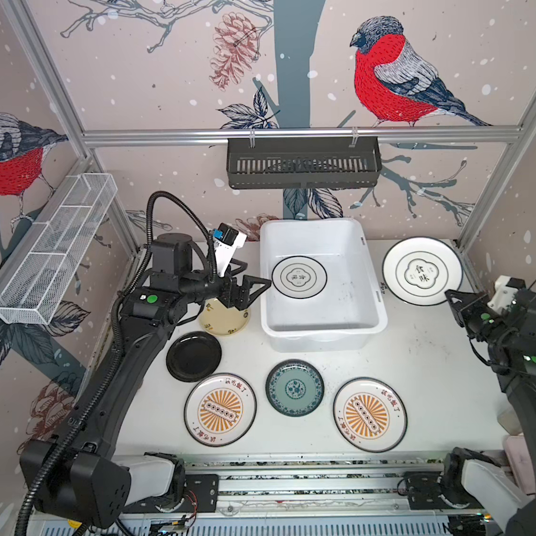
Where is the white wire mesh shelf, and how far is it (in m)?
(27, 298), 0.707 m
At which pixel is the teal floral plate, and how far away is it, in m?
(295, 387), 0.898 m
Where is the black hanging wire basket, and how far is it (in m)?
(280, 163), 1.080 m
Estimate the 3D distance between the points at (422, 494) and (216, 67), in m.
1.085
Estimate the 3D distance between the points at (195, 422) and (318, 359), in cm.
35.0
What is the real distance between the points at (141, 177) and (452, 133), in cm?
91.0
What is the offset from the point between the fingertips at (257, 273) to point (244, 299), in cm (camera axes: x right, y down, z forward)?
-2.0, 4.8, -8.5
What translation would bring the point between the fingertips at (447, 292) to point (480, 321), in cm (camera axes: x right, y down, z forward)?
0.9, 5.0, -11.7
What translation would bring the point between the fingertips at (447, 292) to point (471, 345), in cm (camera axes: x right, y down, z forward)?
-0.4, 9.9, -10.7
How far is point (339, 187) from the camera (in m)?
1.122
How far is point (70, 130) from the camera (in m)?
0.911
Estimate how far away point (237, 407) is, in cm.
86.9
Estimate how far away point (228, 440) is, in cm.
80.8
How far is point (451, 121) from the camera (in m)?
0.935
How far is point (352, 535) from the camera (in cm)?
70.6
